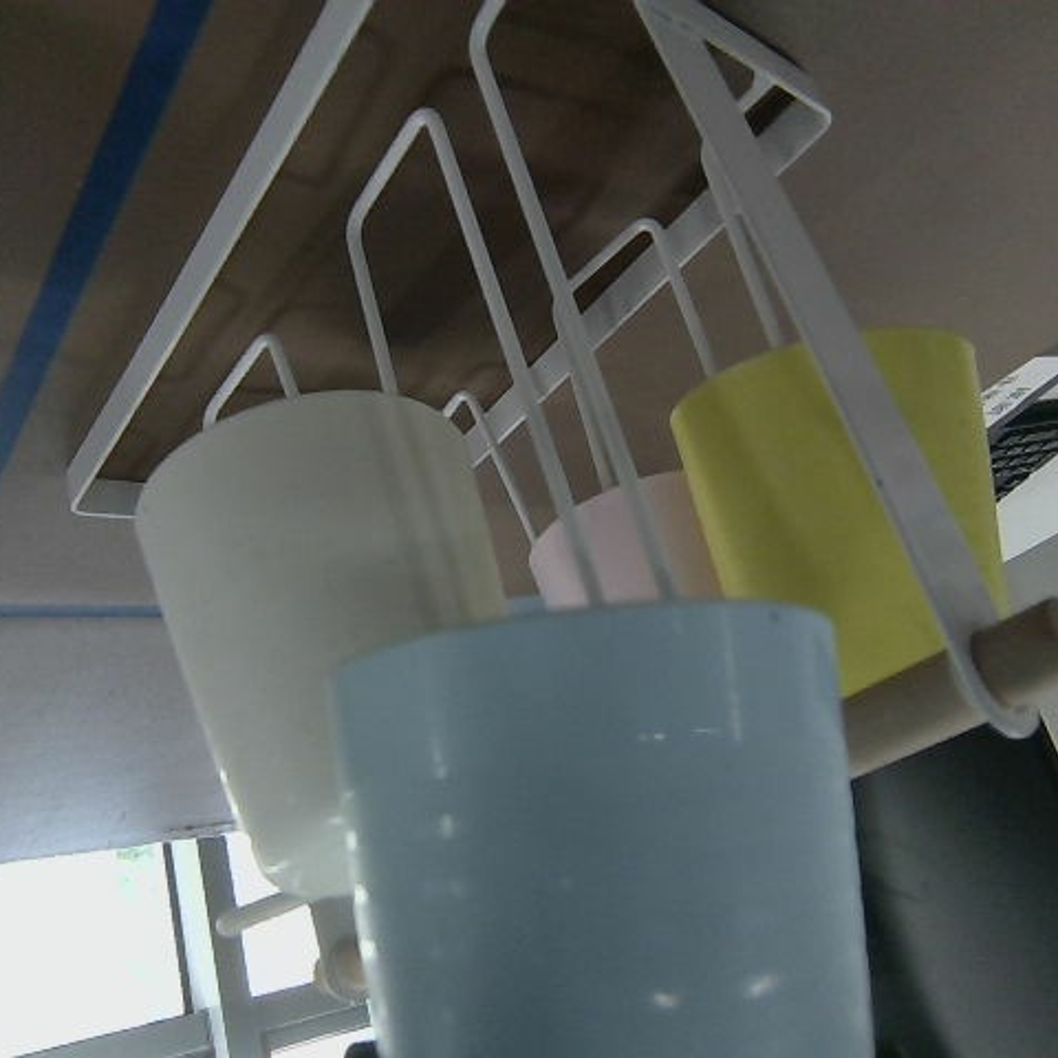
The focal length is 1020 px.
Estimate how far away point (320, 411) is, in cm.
20.1
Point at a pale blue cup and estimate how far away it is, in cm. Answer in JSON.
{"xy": [602, 816], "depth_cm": 11.8}
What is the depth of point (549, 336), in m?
0.343
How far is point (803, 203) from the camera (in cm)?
32.1
